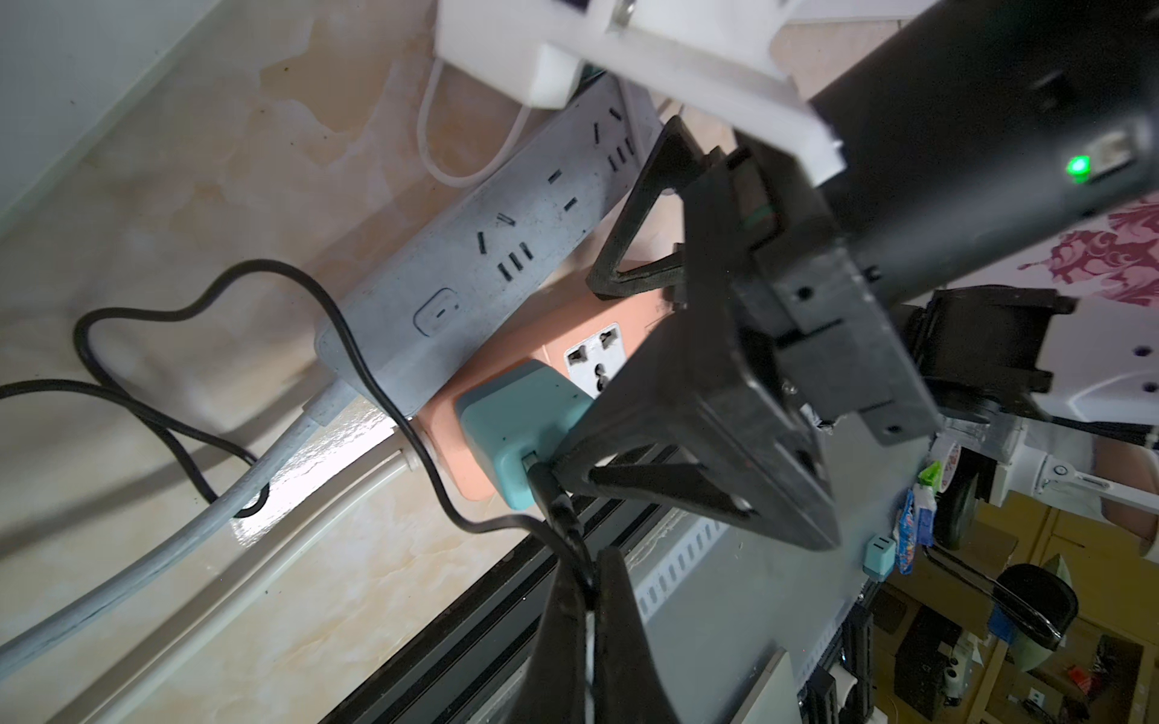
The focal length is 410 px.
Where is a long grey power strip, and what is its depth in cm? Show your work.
Position in the image: (428, 308)
Opposite edges: (469, 193), (547, 276)
Apparent size = sqrt((547 - 469)^2 + (276 - 193)^2) = 114 px
Actual size ≈ 4.4 cm
Depth = focal length * actual size / apparent size = 410 * 4.4 / 114 = 15.8 cm
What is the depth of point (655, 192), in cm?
17.5
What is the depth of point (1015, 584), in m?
1.178
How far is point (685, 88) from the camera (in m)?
0.088
